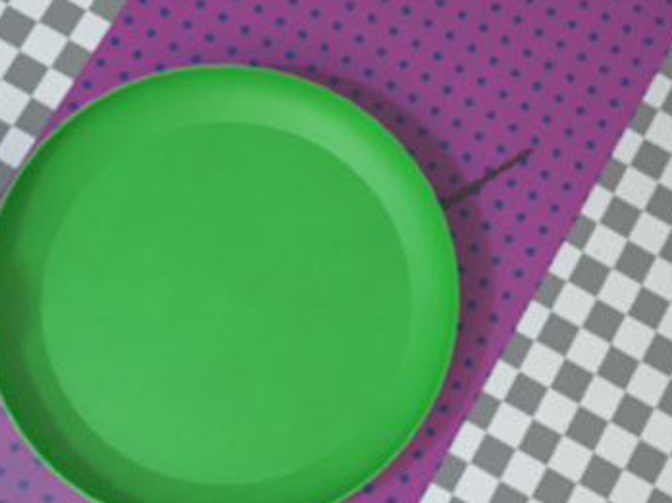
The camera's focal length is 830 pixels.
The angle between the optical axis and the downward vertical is 11 degrees.
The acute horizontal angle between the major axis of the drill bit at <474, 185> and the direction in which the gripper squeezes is 35 degrees.
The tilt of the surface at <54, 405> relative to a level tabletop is 27 degrees.
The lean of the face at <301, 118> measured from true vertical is 61 degrees.
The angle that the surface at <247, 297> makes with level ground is 0 degrees.
